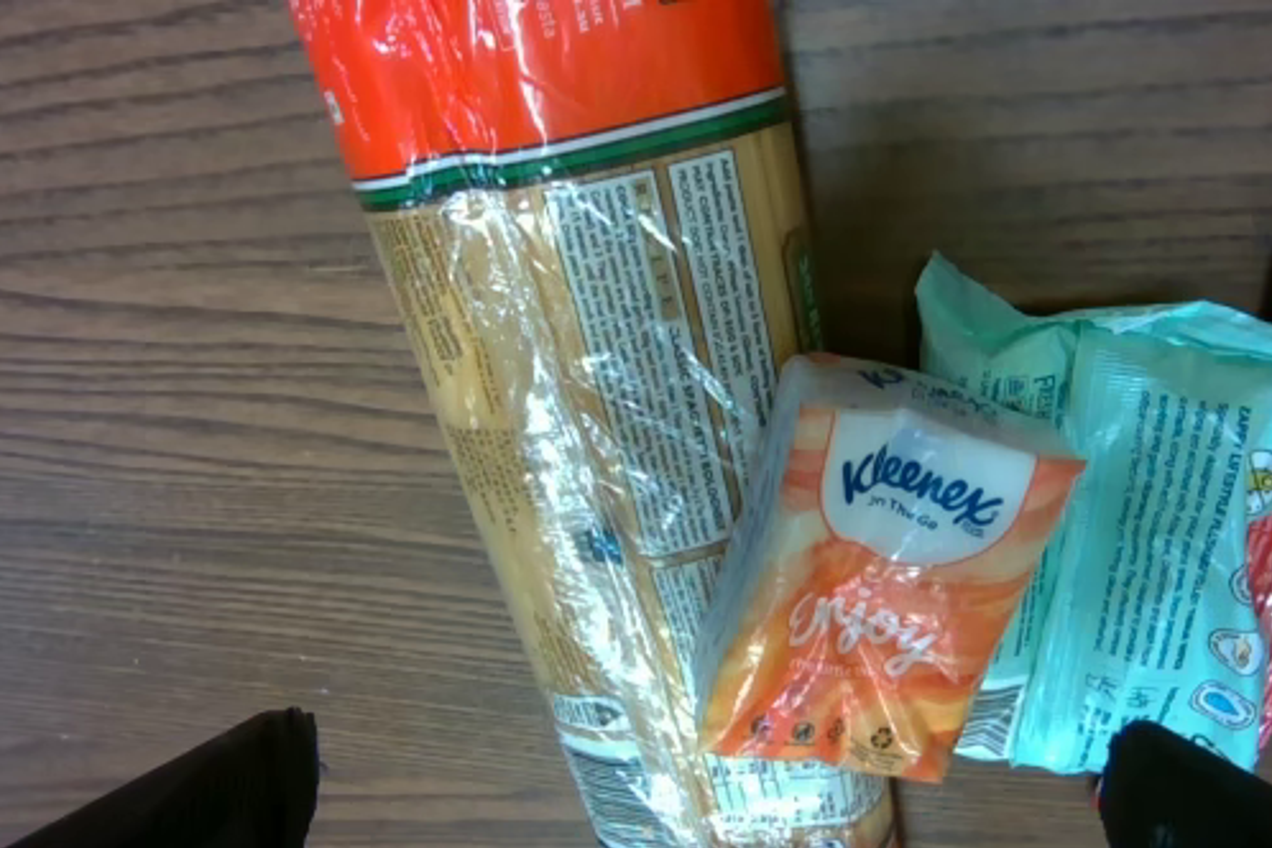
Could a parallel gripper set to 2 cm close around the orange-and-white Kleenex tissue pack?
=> no
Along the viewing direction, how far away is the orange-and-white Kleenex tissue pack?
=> The z-distance from the camera to the orange-and-white Kleenex tissue pack is 13.5 cm.
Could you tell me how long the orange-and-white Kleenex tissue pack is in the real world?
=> Taking its longest dimension, the orange-and-white Kleenex tissue pack measures about 7.5 cm.
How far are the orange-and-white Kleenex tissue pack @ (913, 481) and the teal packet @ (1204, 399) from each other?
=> The distance separating the orange-and-white Kleenex tissue pack @ (913, 481) and the teal packet @ (1204, 399) is roughly 5.3 cm.
